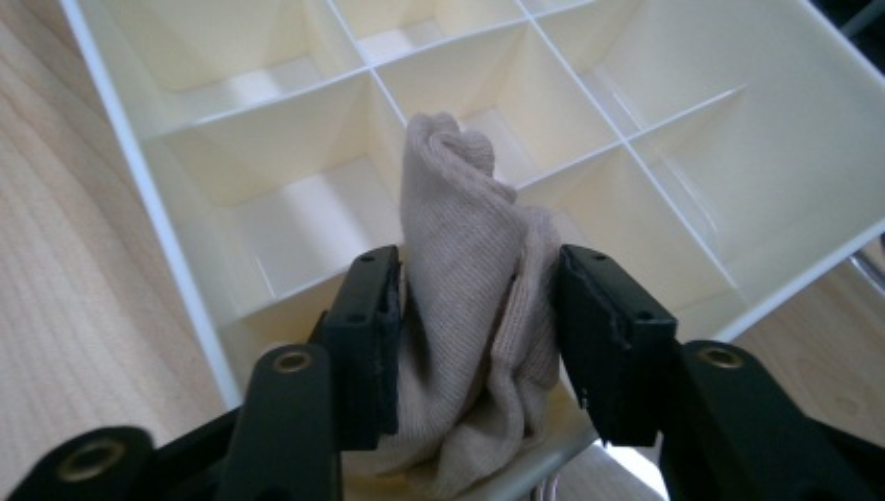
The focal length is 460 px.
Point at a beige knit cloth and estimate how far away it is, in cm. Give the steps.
Pixel: (476, 349)
Edge pixels: (410, 302), (552, 321)
Apparent size = √((552 − 410)² + (321 − 302)²) = 143 px
Actual size ≈ 2.8 cm
Distance from the camera = focal length × actual size ÷ apparent size = 460 × 2.8 ÷ 143 = 9.0 cm
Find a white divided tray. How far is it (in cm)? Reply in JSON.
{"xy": [681, 115], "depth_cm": 15.6}
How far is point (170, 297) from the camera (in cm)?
15.5
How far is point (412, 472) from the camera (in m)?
0.091
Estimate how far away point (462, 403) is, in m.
0.085
